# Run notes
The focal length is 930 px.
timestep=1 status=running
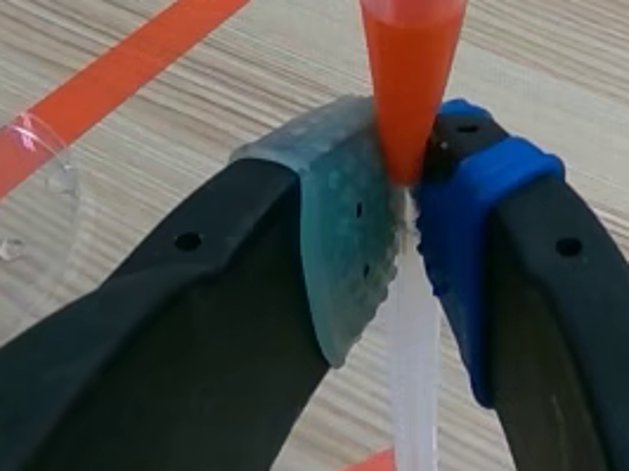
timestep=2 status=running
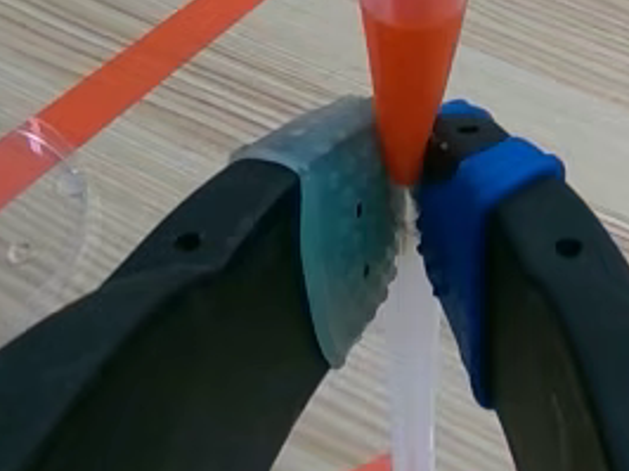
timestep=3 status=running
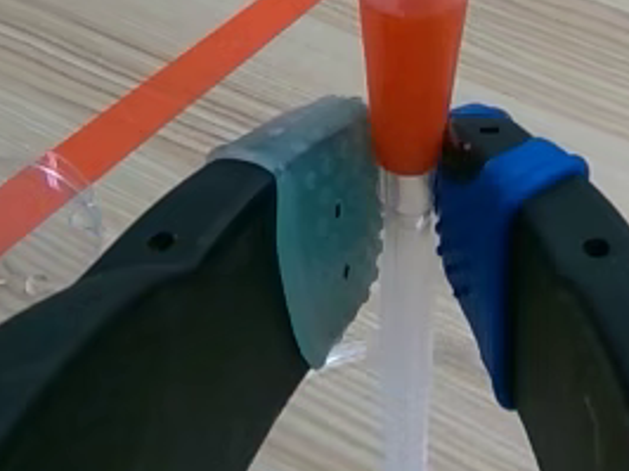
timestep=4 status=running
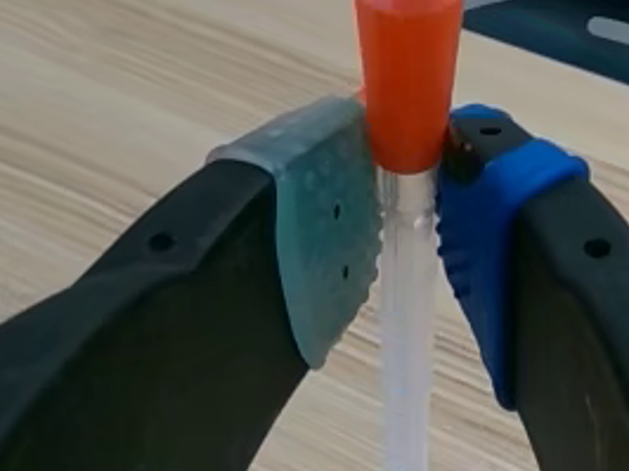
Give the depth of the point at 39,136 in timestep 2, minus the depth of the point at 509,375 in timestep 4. 182 millimetres.
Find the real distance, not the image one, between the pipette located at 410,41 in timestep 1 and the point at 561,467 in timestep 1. 43 millimetres.
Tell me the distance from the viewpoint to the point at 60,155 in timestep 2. 281 millimetres.
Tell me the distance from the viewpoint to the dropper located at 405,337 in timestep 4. 124 millimetres.
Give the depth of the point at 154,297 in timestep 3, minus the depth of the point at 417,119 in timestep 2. -31 millimetres.
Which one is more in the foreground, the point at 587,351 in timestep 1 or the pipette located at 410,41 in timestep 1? The point at 587,351 in timestep 1.
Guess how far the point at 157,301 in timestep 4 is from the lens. 76 millimetres.
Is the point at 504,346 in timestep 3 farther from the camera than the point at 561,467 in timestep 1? Yes.
